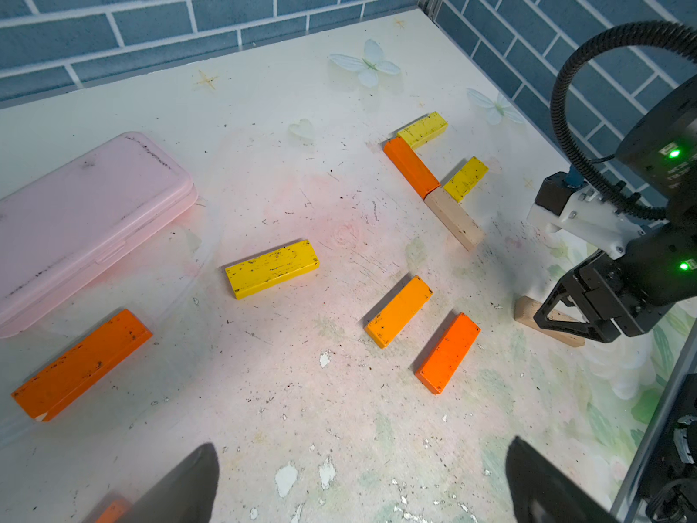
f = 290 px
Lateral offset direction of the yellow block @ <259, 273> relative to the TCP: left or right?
left
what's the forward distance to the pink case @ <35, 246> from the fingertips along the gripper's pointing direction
roughly 16.2 centimetres
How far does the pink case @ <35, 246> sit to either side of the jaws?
left: 26.6 centimetres
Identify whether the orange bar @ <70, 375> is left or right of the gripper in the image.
left
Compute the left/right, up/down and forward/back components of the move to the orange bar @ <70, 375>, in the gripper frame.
left: 22.8 centimetres; down: 7.8 centimetres; forward: 11.0 centimetres
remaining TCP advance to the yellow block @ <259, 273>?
roughly 20.1 centimetres
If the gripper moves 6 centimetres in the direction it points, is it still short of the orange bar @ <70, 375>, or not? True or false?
true
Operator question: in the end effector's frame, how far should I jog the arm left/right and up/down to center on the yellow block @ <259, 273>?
left: 10.3 centimetres; down: 4.1 centimetres
